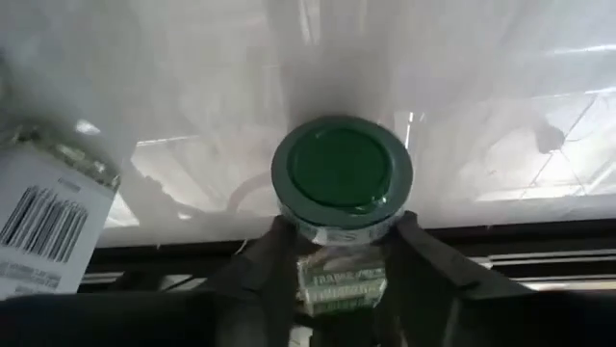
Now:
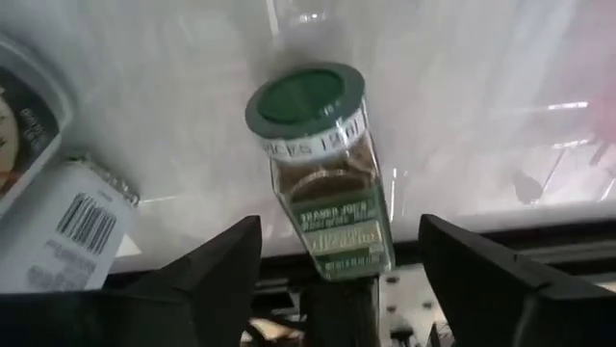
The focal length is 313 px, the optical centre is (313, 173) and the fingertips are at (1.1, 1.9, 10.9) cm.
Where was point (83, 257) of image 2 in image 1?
[42, 270]
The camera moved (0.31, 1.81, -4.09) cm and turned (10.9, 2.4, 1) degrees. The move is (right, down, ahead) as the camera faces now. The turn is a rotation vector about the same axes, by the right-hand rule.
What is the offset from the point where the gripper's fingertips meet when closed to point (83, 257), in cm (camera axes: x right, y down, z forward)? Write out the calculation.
Same point in image 1: (42, 270)
Lens distortion: small
Corrected for the turn = (42, 270) rotated by (-10.9, -2.4, -1) degrees = (-5, 352)
Disparity in y = 352 − 257 = 95 px
Pixels from centre = 352 − 173 = 179 px
Depth = (focal length × move down − pixels from centre × move ahead) ÷ disparity = (313 × 1.81 − 179 × (-4.09)) ÷ 95 = (566.53 − (-732.11)) ÷ 95 = 1298.64 ÷ 95 = 13.7 cm
Right of the camera = (x − centre x) × depth ÷ focal length = (83 − 313) × 13.7 ÷ 313 = -10.1 cm
Down from the camera = (y − centre y) × depth ÷ focal length = (257 − 173) × 13.7 ÷ 313 = 3.7 cm
Offset = (right, down, depth) − fingertips = (-10.1, 3.7, 13.7) − (1.1, 1.9, 10.9) = (-11.2, 1.8, 2.8) cm
Is that point where the fingertips would close? no
